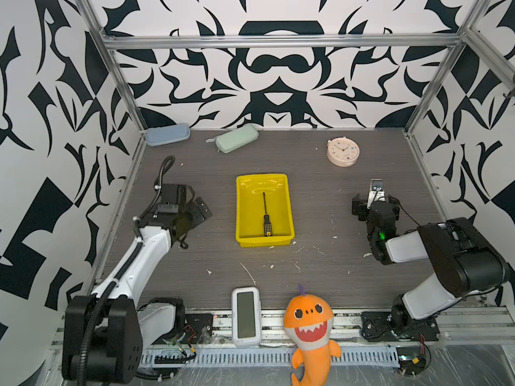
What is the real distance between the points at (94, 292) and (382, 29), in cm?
105.4
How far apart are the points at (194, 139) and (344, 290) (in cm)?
80.6
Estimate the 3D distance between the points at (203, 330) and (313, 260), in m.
0.367
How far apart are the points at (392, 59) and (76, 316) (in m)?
1.135
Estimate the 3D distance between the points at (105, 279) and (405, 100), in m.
1.171
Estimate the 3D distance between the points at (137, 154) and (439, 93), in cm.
126.5
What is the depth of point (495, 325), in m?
0.770
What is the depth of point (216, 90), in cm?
113.2
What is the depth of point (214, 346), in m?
0.725
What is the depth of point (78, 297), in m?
0.418
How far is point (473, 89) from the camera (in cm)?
91.0
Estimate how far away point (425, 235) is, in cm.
52.7
